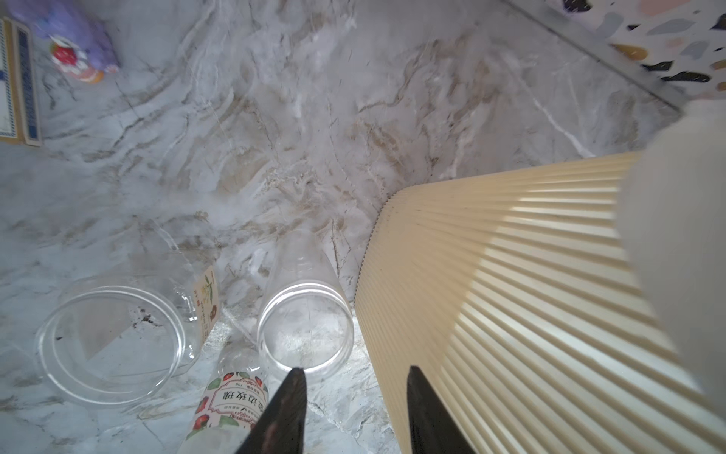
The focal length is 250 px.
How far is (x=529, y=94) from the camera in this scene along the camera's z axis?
13.55 inches

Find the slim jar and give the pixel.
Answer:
[304, 274]

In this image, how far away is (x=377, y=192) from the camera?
1.032 feet

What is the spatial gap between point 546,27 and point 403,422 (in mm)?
475

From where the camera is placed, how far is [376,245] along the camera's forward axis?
29.6 centimetres

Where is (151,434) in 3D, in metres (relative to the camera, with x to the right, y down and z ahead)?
(-0.245, 0.218, 0.300)

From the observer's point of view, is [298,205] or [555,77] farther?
[555,77]

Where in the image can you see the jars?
[114,342]

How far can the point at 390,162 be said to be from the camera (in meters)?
0.312

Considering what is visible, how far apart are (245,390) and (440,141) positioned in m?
0.335

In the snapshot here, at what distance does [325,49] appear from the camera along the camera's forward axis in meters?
0.273

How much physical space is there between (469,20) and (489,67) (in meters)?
0.056

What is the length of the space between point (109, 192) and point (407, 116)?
322mm

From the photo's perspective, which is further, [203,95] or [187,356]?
[203,95]

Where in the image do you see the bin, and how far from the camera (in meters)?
(511, 274), 0.114 meters

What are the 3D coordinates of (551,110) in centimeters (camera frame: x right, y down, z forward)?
(27.0, -16.5, 35.7)

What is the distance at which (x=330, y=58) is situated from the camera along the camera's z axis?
0.905 ft

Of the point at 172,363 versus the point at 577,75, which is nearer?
the point at 172,363

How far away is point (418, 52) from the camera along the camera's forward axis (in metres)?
0.298

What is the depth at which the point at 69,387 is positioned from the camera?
0.177 m
